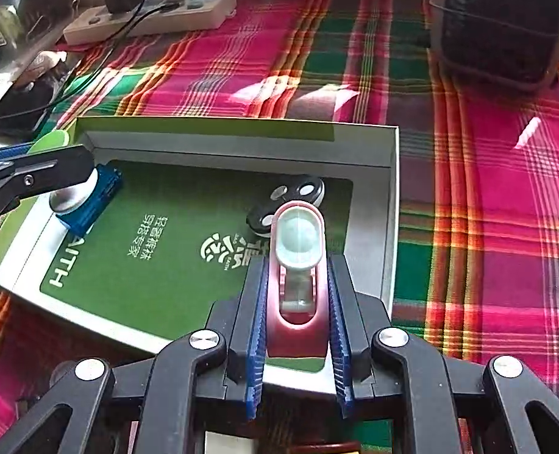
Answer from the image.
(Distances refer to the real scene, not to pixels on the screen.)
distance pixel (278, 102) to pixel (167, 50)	17 centimeters
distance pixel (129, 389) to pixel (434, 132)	25 centimeters
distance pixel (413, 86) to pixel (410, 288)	18 centimeters
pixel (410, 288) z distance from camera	19 centimeters
